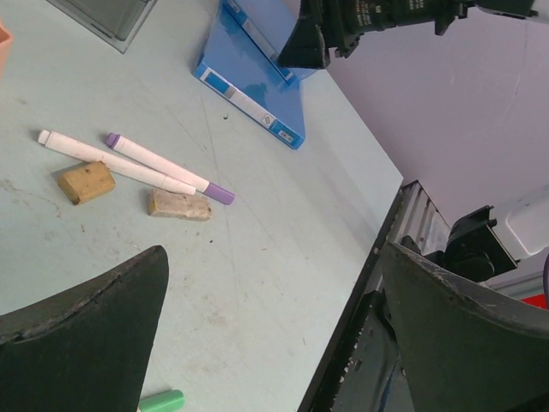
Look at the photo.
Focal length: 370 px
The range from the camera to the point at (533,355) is 0.06 meters.
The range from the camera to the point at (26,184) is 0.24 meters.
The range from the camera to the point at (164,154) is 0.33 meters.
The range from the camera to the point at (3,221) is 0.22 meters.
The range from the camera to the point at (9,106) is 0.26 meters.
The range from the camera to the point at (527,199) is 0.40 meters.
